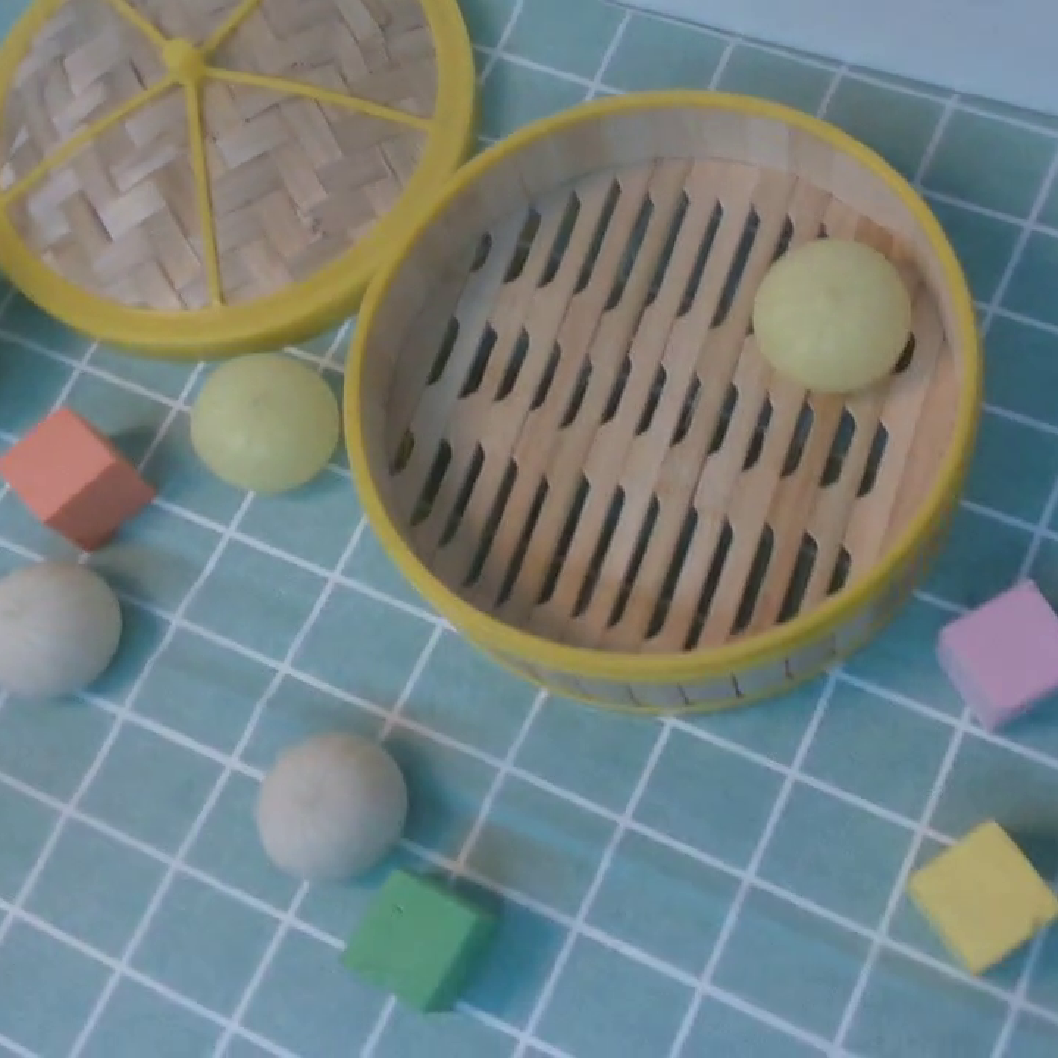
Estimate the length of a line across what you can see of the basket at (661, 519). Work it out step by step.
Real size ≈ 21.5 cm
Opposite edges: (356, 338), (967, 460)
Size in the image = √((967 - 356)² + (460 - 338)²) = 623 px
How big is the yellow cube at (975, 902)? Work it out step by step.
Real size ≈ 3.5 cm
Opposite edges: (938, 931), (1028, 863)
Size in the image = √((1028 - 938)² + (931 - 863)²) = 113 px
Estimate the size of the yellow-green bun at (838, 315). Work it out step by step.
Real size ≈ 5.2 cm
Opposite edges: (754, 315), (910, 315)
Size in the image = 910 - 754 = 156 px
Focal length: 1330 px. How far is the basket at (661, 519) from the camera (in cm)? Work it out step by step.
Distance = focal length · real size / size in the image = 1330 · 21.5 / 623 = 45.9 cm
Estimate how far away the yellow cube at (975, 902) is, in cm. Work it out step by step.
Distance = focal length · real size / size in the image = 1330 · 3.5 / 113 = 41.2 cm
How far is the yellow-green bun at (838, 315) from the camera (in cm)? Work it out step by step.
Distance = focal length · real size / size in the image = 1330 · 5.2 / 156 = 44.3 cm
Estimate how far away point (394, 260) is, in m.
0.47
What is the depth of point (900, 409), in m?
0.47
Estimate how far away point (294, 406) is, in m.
0.50
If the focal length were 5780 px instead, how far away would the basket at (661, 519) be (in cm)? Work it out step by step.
Distance = focal length · real size / size in the image = 5780 · 21.5 / 623 = 199.5 cm
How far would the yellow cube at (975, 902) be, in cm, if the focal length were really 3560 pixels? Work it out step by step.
Distance = focal length · real size / size in the image = 3560 · 3.5 / 113 = 110.3 cm
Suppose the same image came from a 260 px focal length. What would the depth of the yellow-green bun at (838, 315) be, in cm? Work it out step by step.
Distance = focal length · real size / size in the image = 260 · 5.2 / 156 = 8.7 cm
